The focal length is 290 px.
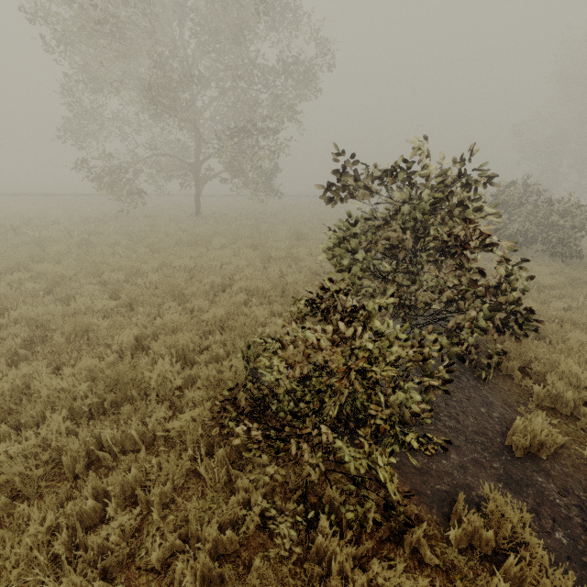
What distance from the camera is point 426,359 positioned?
7.77 feet

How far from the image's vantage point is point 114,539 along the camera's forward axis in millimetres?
2494

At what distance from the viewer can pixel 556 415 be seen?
14.9ft

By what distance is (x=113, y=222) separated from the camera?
15.8 m

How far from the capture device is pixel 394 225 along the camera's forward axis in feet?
14.4

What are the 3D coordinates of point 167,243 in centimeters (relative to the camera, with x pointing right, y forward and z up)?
(-528, 1228, 209)

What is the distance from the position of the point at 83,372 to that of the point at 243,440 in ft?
10.1

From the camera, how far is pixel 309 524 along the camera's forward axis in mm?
2955

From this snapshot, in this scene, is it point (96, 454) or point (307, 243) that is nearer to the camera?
point (96, 454)

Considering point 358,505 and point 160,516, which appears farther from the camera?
point 160,516

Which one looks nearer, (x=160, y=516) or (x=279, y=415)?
(x=279, y=415)

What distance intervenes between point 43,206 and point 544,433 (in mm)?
28884

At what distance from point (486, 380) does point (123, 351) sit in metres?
6.37

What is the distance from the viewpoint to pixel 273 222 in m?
18.3

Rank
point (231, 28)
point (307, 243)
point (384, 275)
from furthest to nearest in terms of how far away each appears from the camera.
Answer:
point (231, 28)
point (307, 243)
point (384, 275)

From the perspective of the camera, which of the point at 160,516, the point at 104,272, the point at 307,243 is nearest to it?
the point at 160,516

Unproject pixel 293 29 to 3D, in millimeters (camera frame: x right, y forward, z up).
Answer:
(22, 14055, 12627)

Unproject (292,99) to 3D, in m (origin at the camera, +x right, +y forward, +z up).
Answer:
(-0.08, 16.19, 10.70)

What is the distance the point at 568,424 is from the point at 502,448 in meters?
1.37

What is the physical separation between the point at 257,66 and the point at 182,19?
4.00 metres

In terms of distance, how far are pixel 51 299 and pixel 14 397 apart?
361 cm

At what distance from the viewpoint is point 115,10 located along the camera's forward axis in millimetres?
12891
